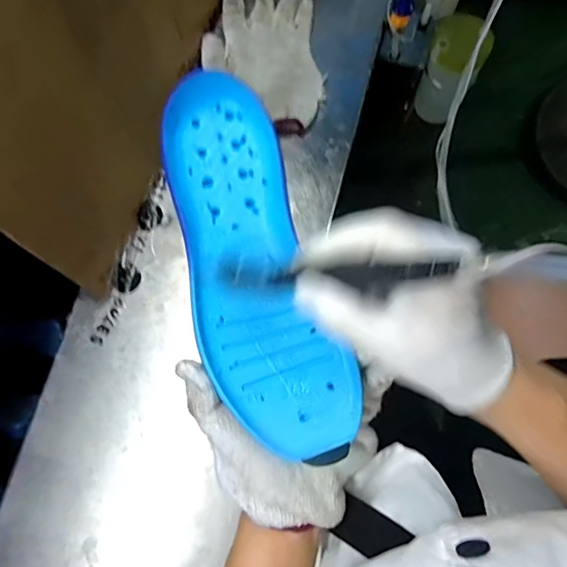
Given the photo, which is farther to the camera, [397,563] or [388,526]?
[388,526]

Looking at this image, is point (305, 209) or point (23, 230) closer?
point (23, 230)

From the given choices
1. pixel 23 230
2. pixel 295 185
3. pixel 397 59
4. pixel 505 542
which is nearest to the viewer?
pixel 505 542

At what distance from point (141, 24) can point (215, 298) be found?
29.5cm

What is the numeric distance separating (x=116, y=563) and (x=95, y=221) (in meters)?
0.34

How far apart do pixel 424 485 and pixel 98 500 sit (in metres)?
0.33

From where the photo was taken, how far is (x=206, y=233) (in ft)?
1.08

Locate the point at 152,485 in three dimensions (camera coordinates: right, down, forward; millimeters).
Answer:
(-134, 208, 472)

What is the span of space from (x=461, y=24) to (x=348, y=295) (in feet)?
1.76

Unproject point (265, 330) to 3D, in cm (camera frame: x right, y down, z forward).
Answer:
(-1.2, 3.3, 32.3)

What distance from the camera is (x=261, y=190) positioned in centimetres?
33.4

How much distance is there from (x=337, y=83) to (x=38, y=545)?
61.3cm

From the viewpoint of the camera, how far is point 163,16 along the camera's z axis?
1.647 ft

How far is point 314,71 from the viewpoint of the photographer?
23.11 inches

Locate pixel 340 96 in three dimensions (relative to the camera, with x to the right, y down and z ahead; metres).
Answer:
(0.068, -0.221, 0.594)

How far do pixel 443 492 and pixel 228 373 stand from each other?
18.3 centimetres

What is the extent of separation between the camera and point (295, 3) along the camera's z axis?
59.7 cm

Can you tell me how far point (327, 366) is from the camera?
0.32m

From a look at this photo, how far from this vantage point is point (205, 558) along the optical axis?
1.473 ft

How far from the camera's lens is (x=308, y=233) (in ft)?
1.78

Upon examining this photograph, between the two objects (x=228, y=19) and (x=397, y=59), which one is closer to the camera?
(x=228, y=19)

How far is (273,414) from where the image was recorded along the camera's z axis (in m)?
0.30

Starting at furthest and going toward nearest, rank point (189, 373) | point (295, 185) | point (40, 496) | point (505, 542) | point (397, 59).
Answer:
point (397, 59) → point (295, 185) → point (40, 496) → point (189, 373) → point (505, 542)
